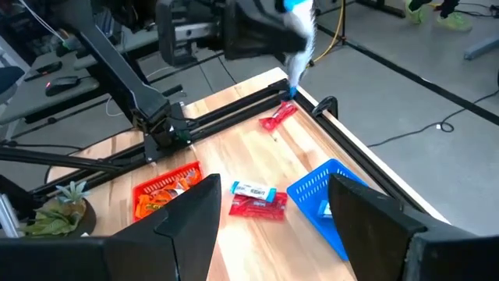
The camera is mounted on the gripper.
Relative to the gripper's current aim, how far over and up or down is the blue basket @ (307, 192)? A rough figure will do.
4 inches right, 8 inches down.
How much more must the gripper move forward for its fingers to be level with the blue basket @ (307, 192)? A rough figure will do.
13 inches.
